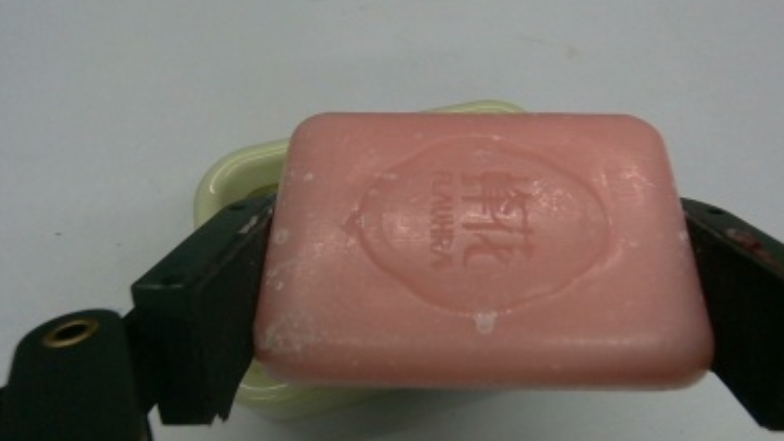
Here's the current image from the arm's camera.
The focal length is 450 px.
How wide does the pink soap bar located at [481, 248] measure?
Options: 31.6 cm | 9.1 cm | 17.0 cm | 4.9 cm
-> 4.9 cm
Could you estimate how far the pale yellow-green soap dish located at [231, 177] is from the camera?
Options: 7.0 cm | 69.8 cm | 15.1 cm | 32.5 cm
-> 15.1 cm
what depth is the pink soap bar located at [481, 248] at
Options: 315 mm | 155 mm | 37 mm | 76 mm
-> 76 mm
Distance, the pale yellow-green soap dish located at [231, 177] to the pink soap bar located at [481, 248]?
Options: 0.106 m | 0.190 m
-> 0.106 m
